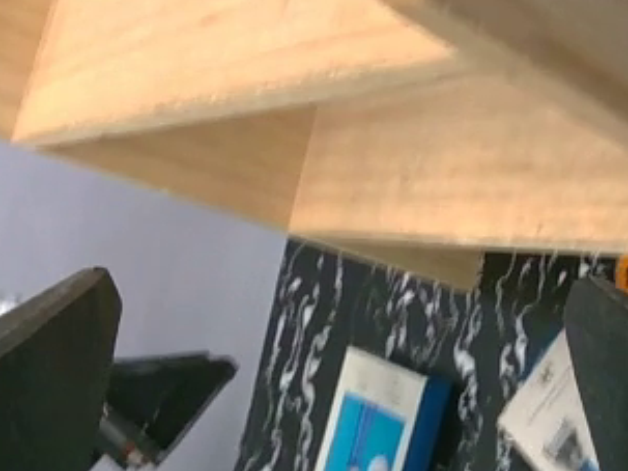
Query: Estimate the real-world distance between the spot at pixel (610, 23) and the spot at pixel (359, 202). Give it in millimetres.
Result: 351 millimetres or so.
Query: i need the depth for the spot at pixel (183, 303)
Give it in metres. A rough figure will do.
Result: 0.99 metres from the camera.
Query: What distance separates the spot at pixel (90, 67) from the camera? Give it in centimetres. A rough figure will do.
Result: 41 centimetres or so.
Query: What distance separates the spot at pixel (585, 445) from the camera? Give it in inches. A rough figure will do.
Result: Roughly 23 inches from the viewpoint.
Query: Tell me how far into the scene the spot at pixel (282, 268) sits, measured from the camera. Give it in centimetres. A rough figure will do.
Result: It's 99 centimetres away.
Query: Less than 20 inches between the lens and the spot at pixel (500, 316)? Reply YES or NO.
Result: NO
